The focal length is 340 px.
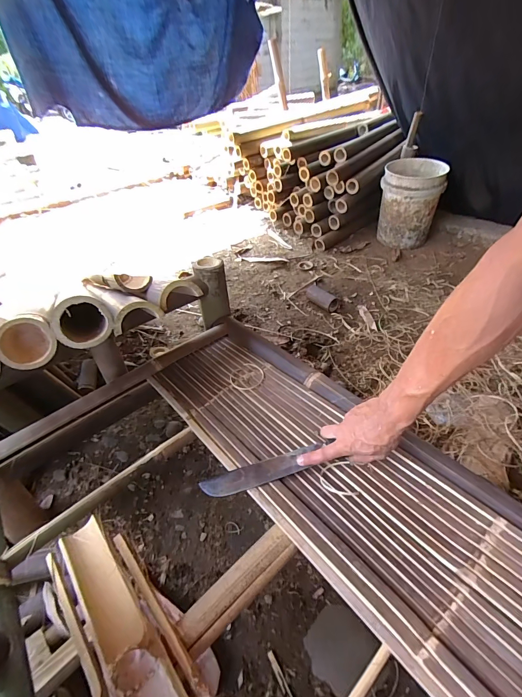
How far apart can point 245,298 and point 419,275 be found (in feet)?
2.75

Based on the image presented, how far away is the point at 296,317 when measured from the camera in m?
1.45

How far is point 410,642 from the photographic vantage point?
1.231ft

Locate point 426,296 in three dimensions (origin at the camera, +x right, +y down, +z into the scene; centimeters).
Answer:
(72.5, -22.7, 149.0)

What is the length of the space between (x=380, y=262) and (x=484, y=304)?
155.4 centimetres

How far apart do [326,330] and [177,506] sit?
2.772 feet

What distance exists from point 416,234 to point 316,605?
1.70 metres

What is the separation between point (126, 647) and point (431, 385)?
1.495ft

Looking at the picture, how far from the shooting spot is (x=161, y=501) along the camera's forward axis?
88.9 centimetres

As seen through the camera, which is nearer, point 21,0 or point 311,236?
point 21,0

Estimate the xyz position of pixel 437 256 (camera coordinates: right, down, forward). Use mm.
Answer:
(905, -470, 1750)

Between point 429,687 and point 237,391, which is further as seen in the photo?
point 237,391

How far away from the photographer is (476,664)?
14.12 inches

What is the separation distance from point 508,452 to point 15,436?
3.660 feet

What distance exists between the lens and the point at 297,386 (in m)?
0.70

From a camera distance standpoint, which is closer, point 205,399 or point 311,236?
point 205,399

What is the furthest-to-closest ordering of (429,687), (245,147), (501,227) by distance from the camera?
(245,147) > (501,227) > (429,687)

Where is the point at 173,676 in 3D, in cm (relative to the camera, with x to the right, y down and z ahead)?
(-9.5, 35.3, 36.7)

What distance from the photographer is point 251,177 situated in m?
2.12

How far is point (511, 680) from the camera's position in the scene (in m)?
0.35

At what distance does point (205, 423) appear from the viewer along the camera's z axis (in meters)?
0.65

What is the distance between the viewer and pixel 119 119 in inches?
60.90

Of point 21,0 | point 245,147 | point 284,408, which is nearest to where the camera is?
point 284,408
